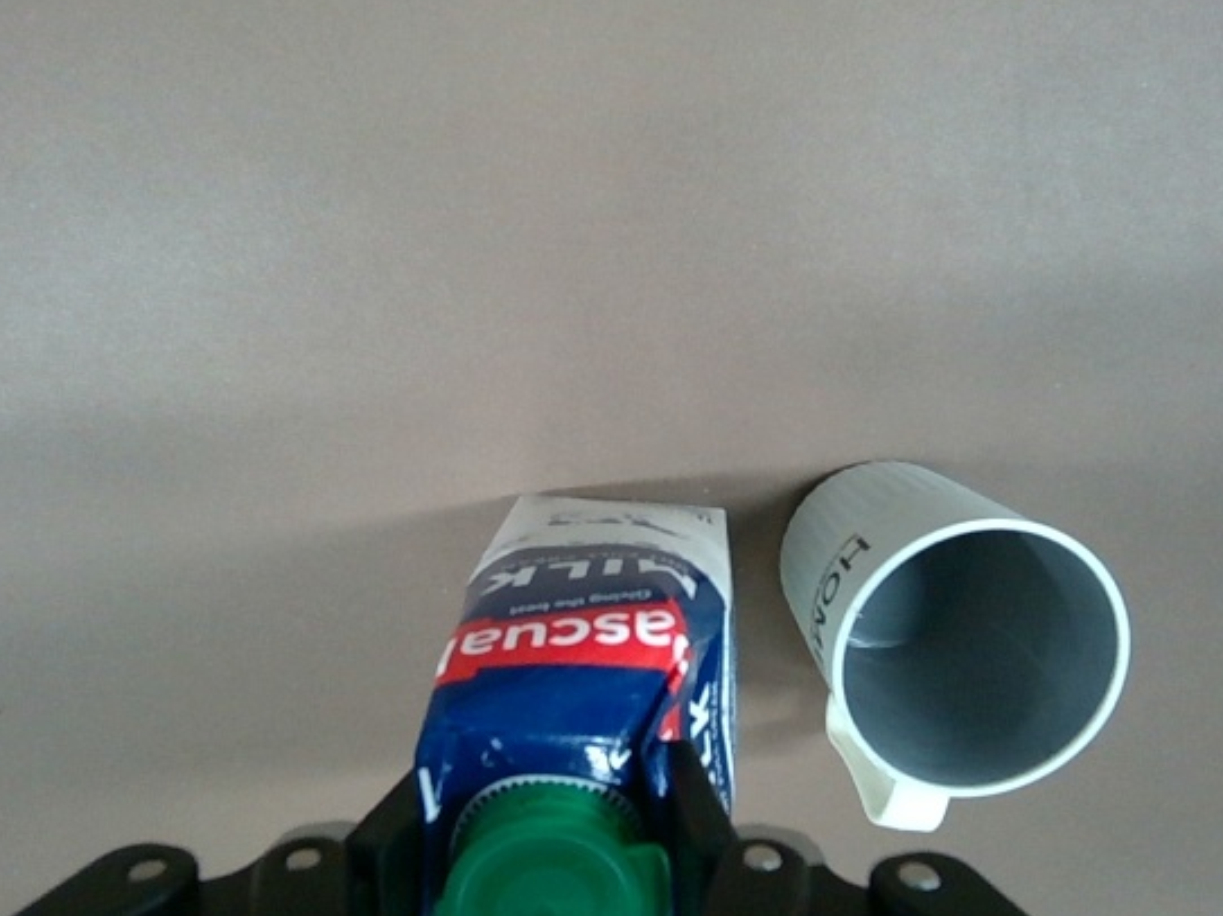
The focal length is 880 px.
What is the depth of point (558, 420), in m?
0.322
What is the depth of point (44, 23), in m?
0.292
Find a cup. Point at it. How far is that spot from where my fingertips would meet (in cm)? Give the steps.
Where the fingertips would meet: pixel (561, 818), depth ≈ 16.4 cm
Cup: pixel (966, 635), depth ≈ 31.3 cm
Forward = object depth − fingertip depth = 31.3 − 16.4 = 14.9 cm
Right of the fingertips ≈ 13.6 cm
Down from the fingertips ≈ -0.9 cm
Distance = √(forward² + right² + down²) = √(14.9² + 13.6² + (-0.9)²) = 20.2 cm
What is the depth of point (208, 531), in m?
0.331
